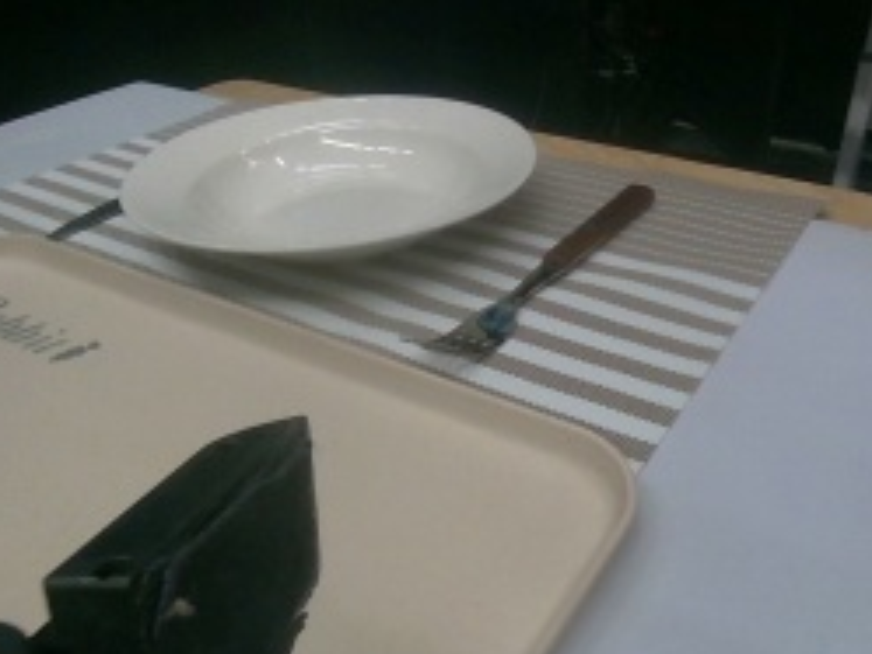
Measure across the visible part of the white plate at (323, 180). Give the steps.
Actual size ≈ 20.5 cm
Opposite edges: (131, 178), (527, 178)
Size in the image = 527 - 131 = 396 px
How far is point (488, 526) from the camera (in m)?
0.244
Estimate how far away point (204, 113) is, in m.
0.572
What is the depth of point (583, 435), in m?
0.261
